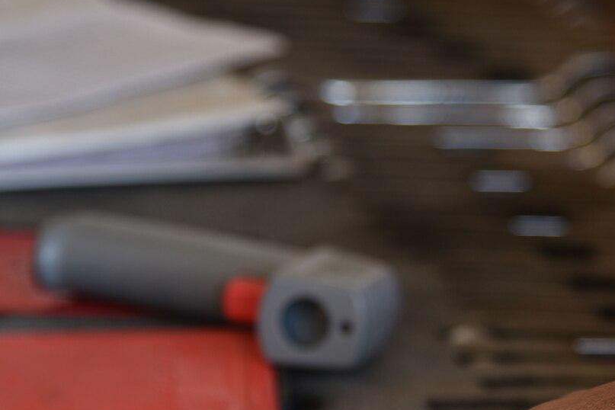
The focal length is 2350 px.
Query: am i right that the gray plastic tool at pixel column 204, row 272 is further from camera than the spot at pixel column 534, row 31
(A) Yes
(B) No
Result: (B)
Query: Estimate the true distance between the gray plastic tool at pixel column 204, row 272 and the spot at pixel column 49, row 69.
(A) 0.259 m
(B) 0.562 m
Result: (A)
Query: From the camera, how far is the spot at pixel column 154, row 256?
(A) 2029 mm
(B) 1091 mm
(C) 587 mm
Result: (B)
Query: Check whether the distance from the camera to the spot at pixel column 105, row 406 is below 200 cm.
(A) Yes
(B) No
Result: (A)
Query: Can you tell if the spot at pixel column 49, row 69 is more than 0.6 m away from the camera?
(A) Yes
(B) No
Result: (A)
